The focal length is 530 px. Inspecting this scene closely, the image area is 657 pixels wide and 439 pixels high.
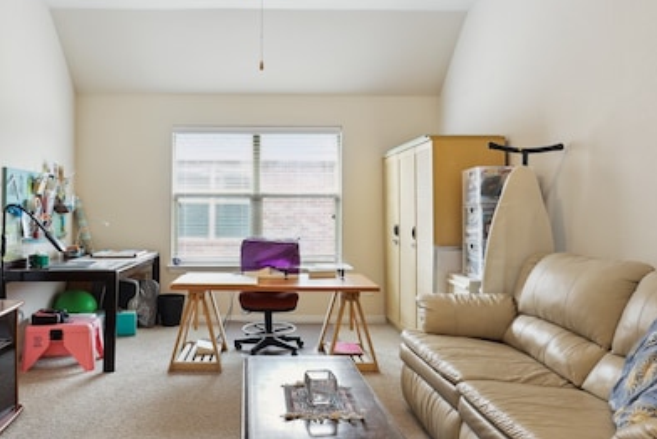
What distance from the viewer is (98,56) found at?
16.7ft

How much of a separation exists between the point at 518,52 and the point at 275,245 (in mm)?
2438

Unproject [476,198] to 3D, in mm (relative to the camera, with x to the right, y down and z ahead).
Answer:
(1067, -157, 4031)

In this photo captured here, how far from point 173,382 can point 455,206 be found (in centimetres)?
257

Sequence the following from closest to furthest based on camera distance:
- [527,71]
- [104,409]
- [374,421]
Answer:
1. [374,421]
2. [104,409]
3. [527,71]

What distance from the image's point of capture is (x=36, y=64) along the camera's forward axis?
172 inches

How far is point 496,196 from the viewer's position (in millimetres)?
3954

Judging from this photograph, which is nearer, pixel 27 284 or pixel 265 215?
pixel 27 284

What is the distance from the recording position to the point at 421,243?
4.72 meters

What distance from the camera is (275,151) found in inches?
230

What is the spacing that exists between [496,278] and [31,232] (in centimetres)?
365

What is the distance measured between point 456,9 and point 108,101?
3693mm

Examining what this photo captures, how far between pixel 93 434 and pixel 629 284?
109 inches

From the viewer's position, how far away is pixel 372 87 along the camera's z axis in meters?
5.78

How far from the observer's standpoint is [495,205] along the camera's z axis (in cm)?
395

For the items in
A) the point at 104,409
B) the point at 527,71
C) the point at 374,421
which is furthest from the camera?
the point at 527,71

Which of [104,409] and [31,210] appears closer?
[104,409]

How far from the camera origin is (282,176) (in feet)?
19.2

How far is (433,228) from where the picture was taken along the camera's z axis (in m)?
4.44

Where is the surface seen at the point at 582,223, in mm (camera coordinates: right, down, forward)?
(1554, 23, 3493)

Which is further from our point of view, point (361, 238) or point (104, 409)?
point (361, 238)

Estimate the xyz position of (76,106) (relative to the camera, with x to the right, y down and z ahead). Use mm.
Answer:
(-2750, -1232, 5434)

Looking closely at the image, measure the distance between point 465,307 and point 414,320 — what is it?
1.49m
